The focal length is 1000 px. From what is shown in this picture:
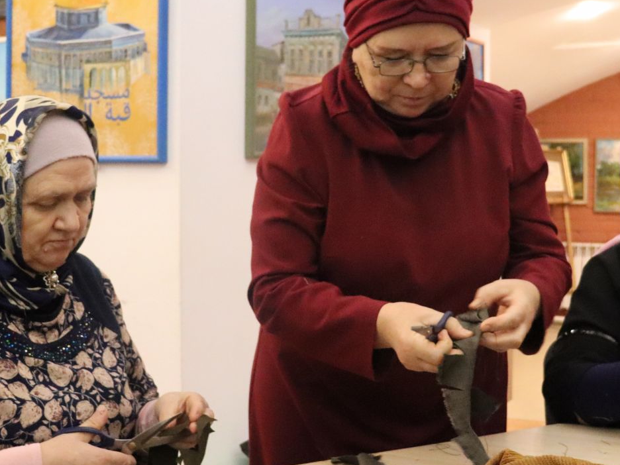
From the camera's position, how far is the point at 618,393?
1920 millimetres

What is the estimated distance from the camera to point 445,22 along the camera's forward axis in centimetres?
170

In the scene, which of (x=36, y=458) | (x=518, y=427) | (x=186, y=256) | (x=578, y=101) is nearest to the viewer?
(x=36, y=458)

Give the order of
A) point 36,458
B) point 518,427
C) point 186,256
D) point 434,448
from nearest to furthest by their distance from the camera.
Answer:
1. point 36,458
2. point 434,448
3. point 186,256
4. point 518,427

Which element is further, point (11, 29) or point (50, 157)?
point (11, 29)

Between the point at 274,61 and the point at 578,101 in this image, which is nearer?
the point at 274,61

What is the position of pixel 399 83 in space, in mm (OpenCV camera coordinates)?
(156, -262, 1745)

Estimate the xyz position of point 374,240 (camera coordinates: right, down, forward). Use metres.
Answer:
(0.12, 0.01, 1.81)

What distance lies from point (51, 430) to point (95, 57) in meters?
2.28

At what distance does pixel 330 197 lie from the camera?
1.82m

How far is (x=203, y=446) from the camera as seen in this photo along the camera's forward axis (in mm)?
1752

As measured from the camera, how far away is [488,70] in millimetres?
6448

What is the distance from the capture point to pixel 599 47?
866 cm

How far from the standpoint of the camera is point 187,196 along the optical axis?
11.9 feet

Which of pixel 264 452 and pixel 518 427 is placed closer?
pixel 264 452

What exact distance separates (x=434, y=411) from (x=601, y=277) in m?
0.50

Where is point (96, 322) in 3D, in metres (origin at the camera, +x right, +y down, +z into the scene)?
(-0.39, 0.16, 1.85)

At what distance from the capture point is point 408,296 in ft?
6.01

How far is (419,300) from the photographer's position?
184 centimetres

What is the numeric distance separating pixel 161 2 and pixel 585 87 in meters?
7.33

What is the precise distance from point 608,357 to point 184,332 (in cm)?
190

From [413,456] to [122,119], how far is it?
2.17 meters

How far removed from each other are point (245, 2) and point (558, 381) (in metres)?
2.29
